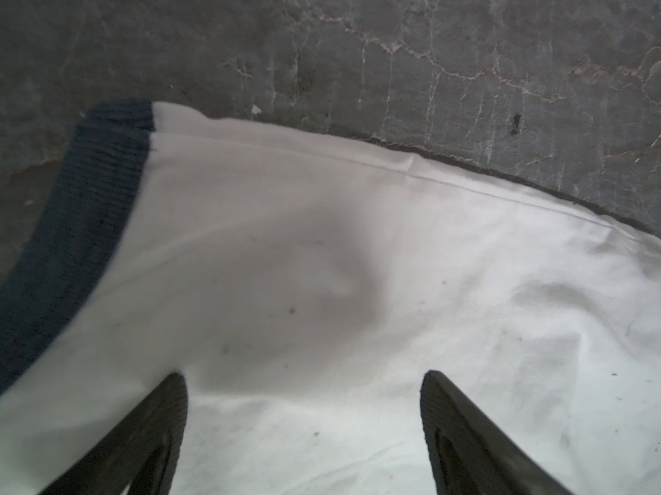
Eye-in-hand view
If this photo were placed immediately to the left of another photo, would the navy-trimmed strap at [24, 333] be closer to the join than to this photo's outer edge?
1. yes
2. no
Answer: 2.
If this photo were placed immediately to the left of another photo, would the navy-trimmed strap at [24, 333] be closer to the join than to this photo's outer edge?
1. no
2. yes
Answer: 1.
